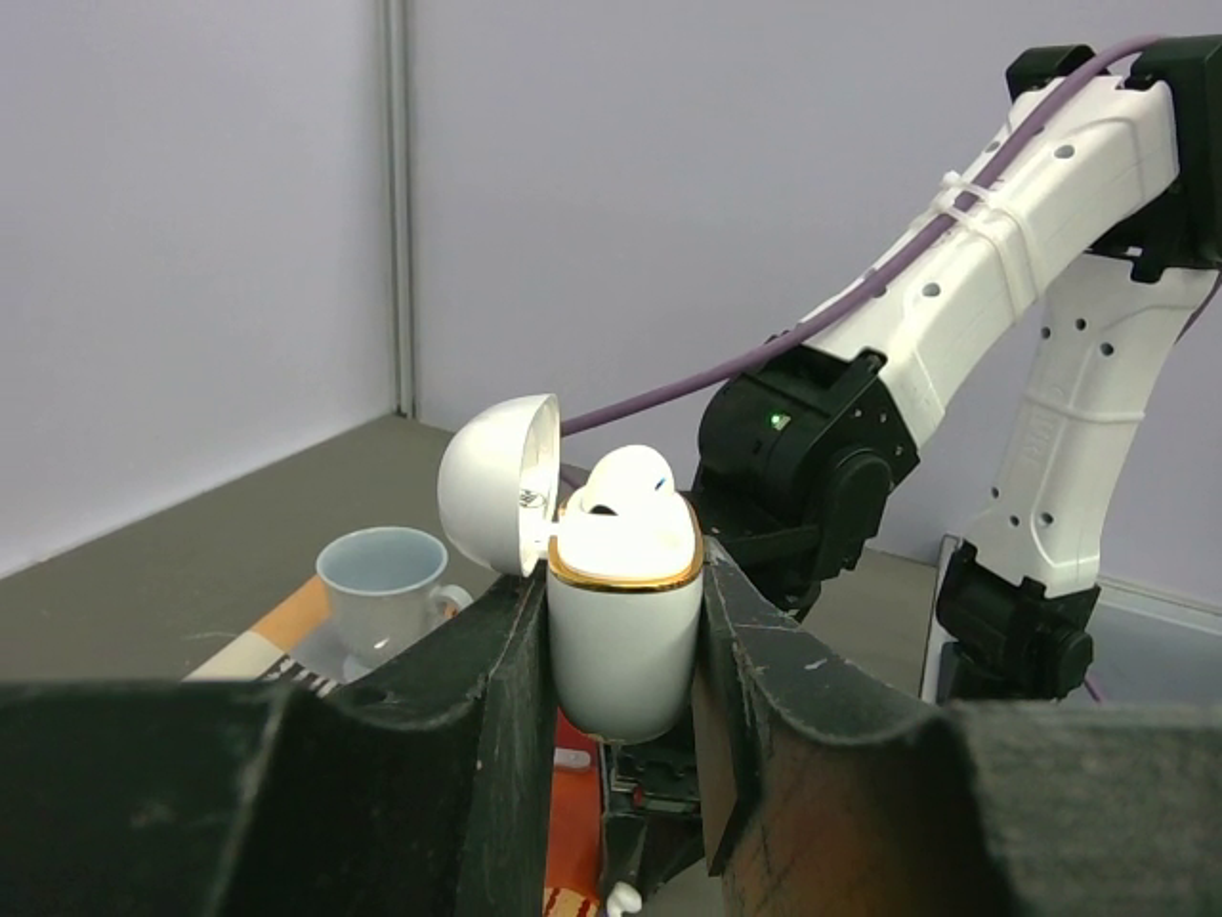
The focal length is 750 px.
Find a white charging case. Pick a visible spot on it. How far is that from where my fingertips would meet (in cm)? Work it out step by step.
Where the fingertips would meet: pixel (625, 556), depth ≈ 14.9 cm
White charging case: pixel (625, 572), depth ≈ 10.0 cm
Forward = object depth - fingertip depth = 10.0 - 14.9 = -4.9 cm
Right of the fingertips ≈ 0.0 cm
Down from the fingertips ≈ -0.4 cm
Total distance = √(forward² + right² + down²) = √((-4.9)² + 0.0² + (-0.4)²) = 4.9 cm
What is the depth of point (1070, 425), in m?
0.412
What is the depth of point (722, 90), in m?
0.753
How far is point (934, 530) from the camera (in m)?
0.820
